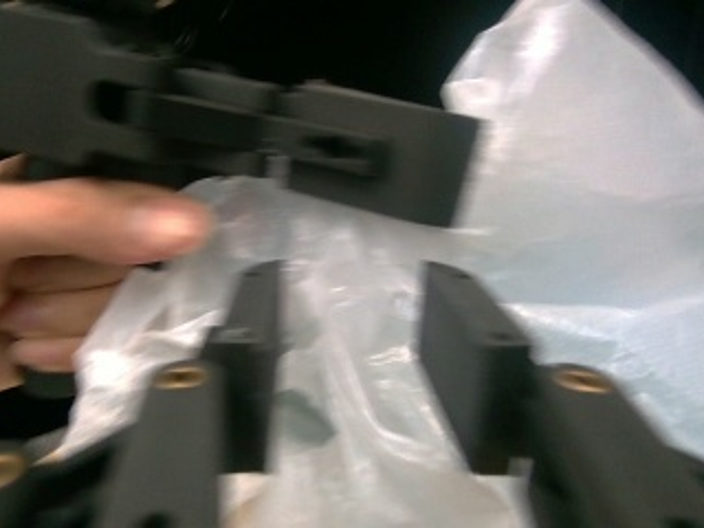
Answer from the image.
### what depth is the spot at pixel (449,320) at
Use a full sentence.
The z-distance from the camera to the spot at pixel (449,320) is 9.1 cm.

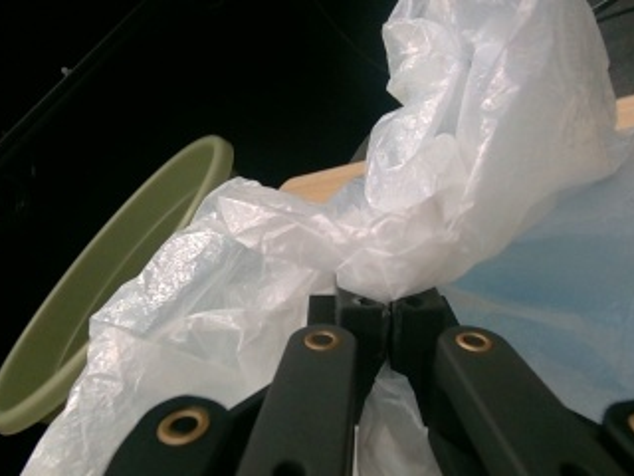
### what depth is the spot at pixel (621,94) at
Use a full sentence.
The z-distance from the camera to the spot at pixel (621,94) is 124.9 cm.

